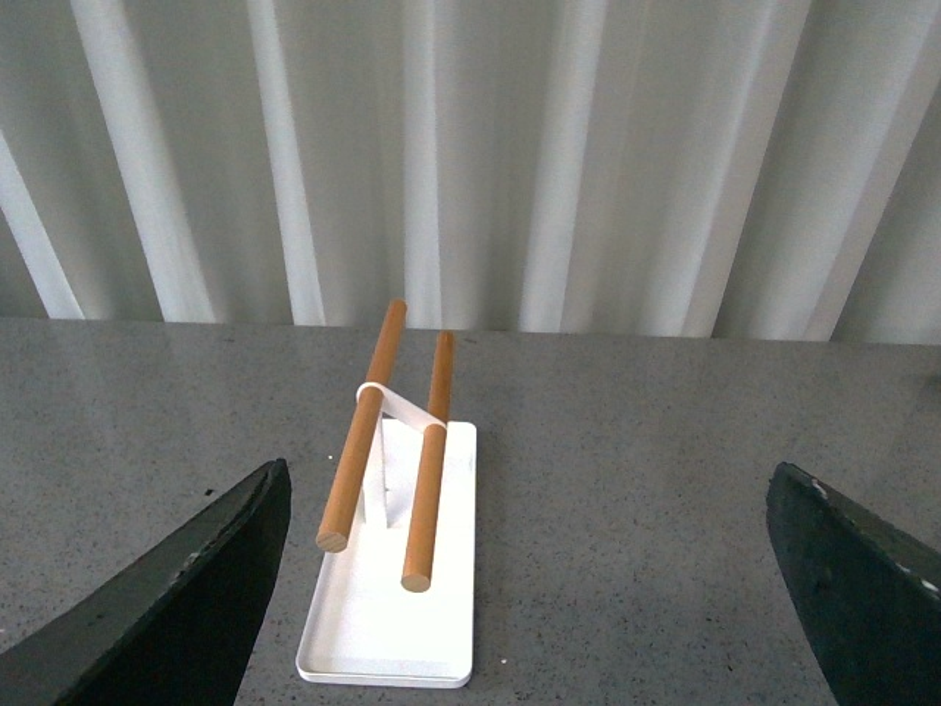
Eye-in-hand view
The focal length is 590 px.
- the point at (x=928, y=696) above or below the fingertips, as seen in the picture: Below.
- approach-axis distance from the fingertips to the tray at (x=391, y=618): 16.7 cm.
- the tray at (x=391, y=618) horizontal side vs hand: Left.
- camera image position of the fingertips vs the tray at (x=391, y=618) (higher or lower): Higher.
